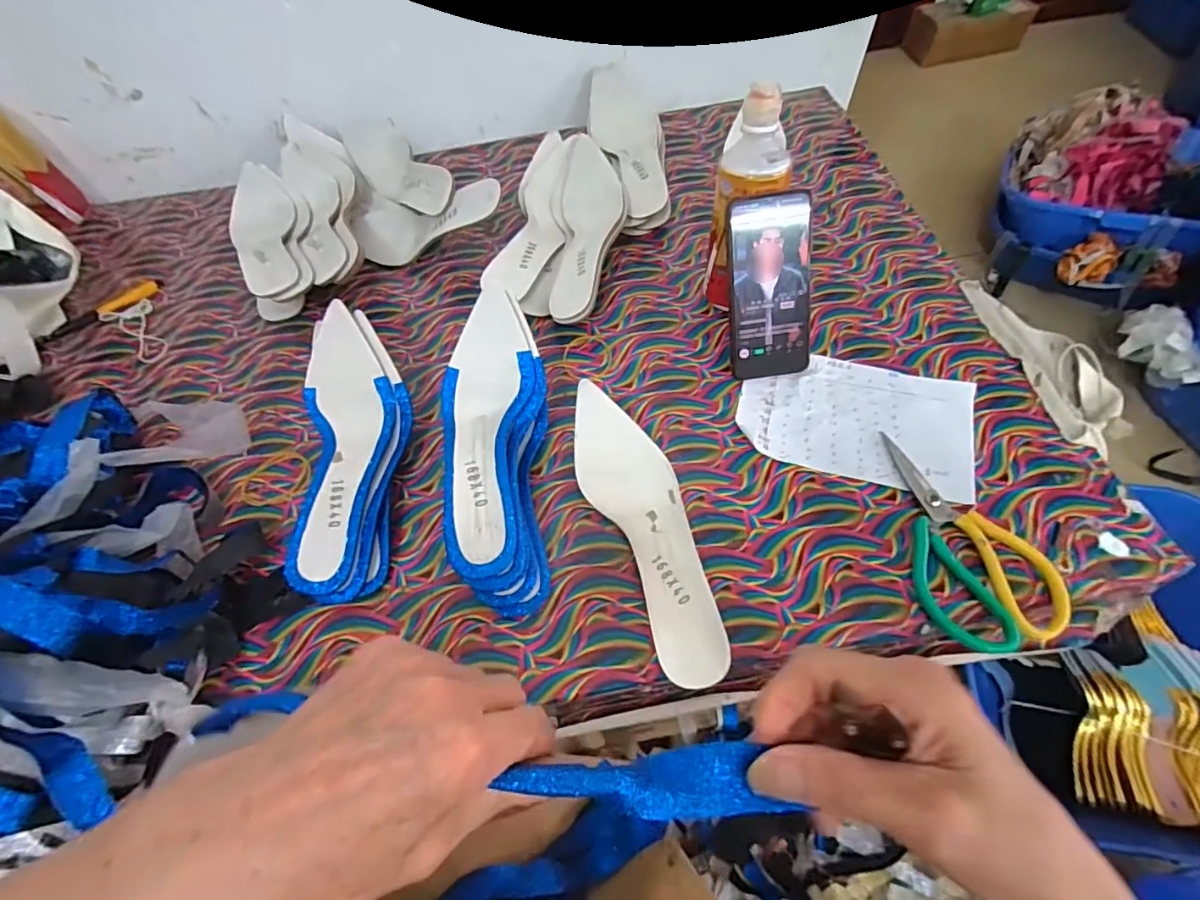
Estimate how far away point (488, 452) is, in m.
0.42
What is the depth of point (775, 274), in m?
0.50
